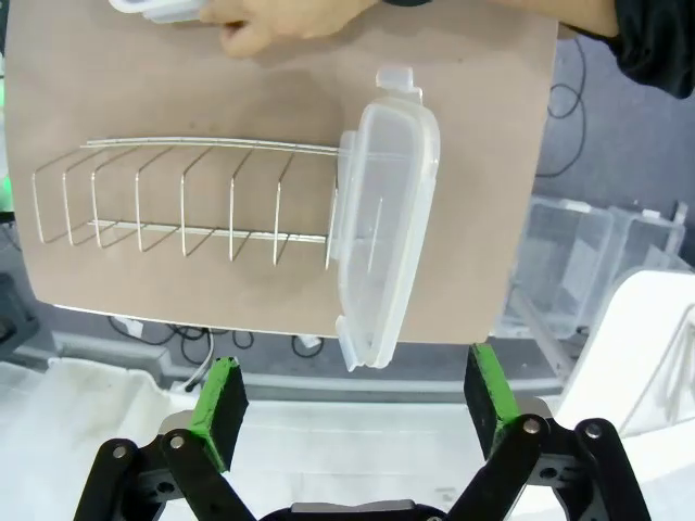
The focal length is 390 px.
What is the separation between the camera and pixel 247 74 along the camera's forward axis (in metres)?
0.316

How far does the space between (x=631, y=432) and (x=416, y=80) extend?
0.718 m

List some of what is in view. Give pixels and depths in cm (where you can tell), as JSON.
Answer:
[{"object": "wire rack", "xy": [186, 195]}, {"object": "spare lid", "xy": [386, 217], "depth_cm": 25.6}]

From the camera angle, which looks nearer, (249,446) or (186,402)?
(249,446)

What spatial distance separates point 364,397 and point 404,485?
1.423ft

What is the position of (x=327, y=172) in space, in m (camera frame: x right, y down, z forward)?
(-0.019, -0.091, 0.358)

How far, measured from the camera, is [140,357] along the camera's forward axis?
1.517 meters

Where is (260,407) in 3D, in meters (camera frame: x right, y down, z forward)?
(-0.352, 0.553, 1.507)

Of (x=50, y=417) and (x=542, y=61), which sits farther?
(x=50, y=417)

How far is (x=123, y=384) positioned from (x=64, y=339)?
1.435 feet

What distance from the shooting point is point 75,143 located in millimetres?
333

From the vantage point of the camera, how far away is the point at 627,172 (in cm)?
120.2

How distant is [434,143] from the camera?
7.96 inches

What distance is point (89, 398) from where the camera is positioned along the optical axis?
4.334ft

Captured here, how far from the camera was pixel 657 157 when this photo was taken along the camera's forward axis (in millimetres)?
1166

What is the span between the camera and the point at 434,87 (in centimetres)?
32.5

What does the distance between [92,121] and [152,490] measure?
1.242 ft

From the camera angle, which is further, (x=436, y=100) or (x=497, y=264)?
(x=497, y=264)
